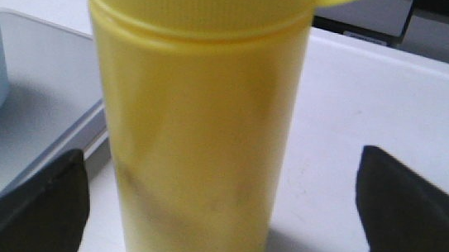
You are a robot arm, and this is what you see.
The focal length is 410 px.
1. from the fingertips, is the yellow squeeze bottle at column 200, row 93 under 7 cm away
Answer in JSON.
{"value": true}
